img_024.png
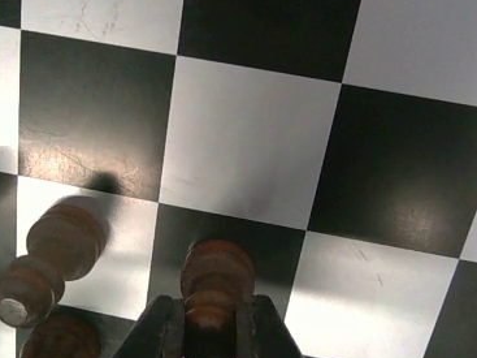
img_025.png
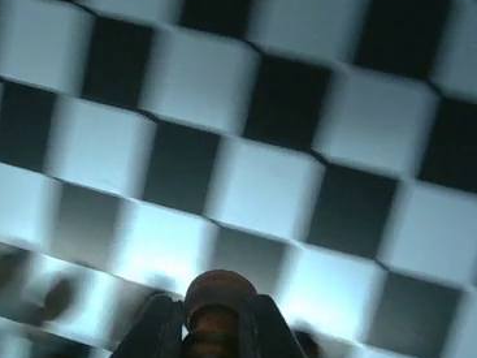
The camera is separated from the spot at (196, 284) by 4.1in.
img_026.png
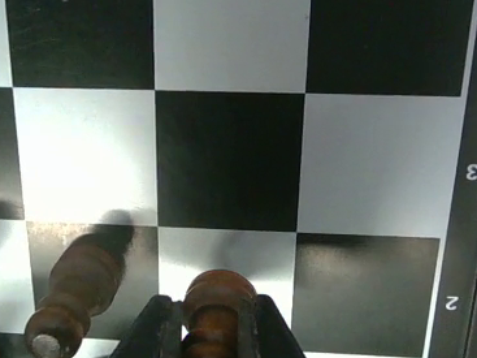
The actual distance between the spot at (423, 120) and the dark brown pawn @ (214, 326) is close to 2.3in.
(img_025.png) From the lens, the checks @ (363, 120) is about 7.0in away.
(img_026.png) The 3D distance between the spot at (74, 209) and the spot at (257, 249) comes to 1.7in.
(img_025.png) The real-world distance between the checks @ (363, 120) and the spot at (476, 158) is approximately 1.6in.
